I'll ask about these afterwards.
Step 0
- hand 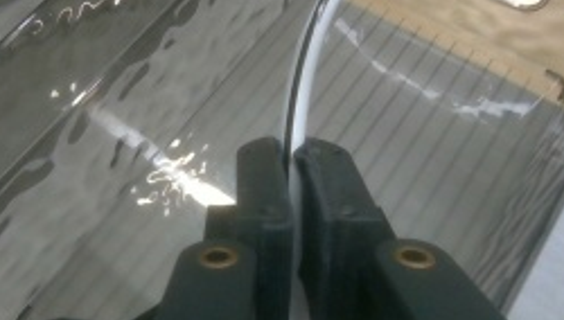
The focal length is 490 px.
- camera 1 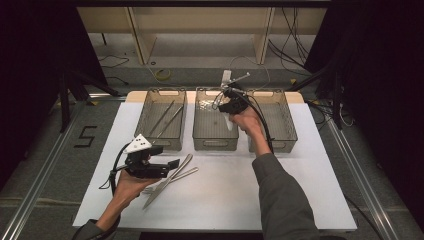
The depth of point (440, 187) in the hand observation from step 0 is 23 centimeters.
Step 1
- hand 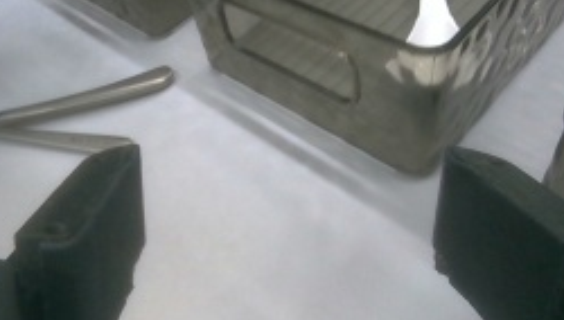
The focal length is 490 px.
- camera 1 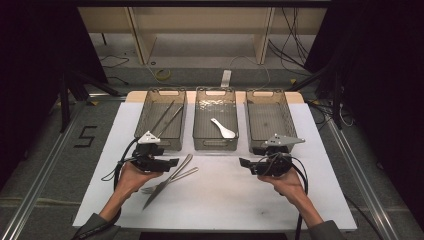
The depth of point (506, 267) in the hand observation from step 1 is 8 centimeters.
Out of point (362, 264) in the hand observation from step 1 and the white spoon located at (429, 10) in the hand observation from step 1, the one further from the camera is the white spoon located at (429, 10) in the hand observation from step 1.
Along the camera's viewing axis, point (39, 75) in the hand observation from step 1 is 32 centimeters out.
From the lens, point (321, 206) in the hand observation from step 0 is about 8 centimeters away.
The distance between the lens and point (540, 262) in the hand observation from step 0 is 22 centimeters.
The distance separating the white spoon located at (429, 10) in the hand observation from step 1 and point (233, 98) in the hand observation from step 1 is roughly 12 centimeters.
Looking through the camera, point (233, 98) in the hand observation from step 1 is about 28 centimeters away.
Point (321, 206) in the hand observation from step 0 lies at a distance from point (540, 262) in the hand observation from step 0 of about 18 centimeters.
